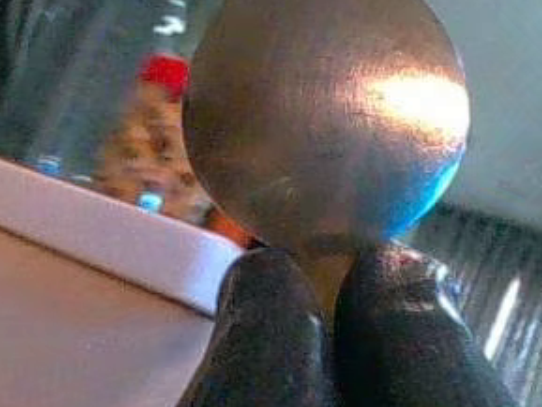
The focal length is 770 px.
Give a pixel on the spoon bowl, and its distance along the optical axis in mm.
x=327, y=96, 105 mm

